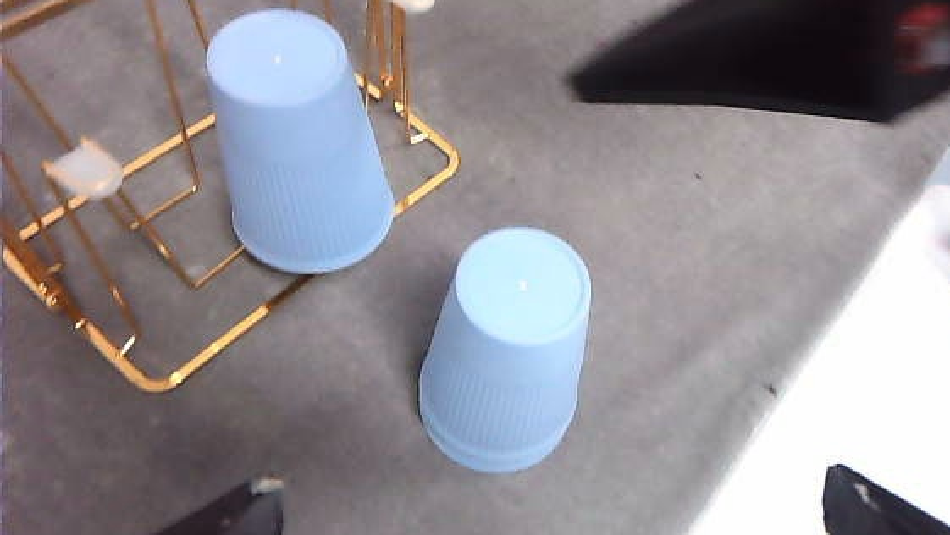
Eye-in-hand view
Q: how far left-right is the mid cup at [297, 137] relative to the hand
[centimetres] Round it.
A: Probably 11 centimetres left.
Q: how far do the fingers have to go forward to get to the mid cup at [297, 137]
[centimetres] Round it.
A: 23 centimetres from the fingertips.
